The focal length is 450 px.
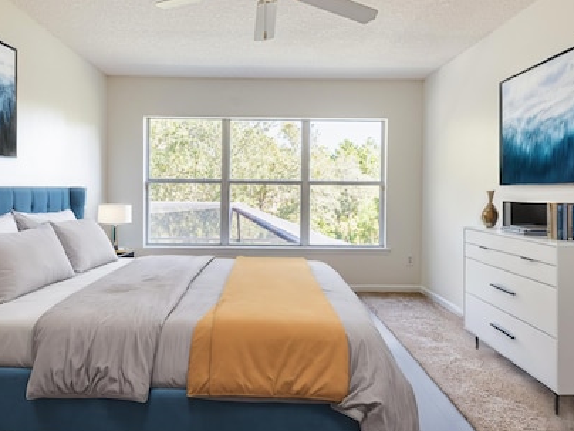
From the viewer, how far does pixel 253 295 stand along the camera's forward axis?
94.7 inches

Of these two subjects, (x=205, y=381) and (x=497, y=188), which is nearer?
(x=205, y=381)

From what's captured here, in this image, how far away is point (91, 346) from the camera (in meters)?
1.94

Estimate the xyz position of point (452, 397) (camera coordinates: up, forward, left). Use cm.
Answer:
(-105, 271, -95)

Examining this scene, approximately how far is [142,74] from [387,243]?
11.3 feet

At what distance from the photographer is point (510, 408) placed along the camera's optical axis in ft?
8.52

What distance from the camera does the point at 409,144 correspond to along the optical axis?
17.7ft

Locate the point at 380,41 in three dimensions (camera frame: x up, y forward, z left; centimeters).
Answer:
(152, 396, -81)

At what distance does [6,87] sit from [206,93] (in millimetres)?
2436

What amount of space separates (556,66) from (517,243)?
3.88ft

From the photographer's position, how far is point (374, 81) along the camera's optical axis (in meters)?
5.31

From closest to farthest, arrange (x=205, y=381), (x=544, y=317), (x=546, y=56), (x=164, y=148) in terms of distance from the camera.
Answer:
(x=205, y=381), (x=544, y=317), (x=546, y=56), (x=164, y=148)

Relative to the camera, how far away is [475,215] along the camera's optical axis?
13.5 ft

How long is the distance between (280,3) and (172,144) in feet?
8.69

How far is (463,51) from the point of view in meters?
4.30

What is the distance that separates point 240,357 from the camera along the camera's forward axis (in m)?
1.94

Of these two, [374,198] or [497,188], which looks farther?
[374,198]

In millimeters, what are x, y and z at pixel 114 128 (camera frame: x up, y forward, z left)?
(1015, 5169, 2022)

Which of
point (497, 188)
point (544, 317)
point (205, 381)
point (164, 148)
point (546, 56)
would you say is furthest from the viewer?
point (164, 148)

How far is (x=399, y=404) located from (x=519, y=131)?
7.80 ft

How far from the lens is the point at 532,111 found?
324cm

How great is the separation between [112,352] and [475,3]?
3177 mm

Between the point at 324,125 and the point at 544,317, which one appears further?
the point at 324,125
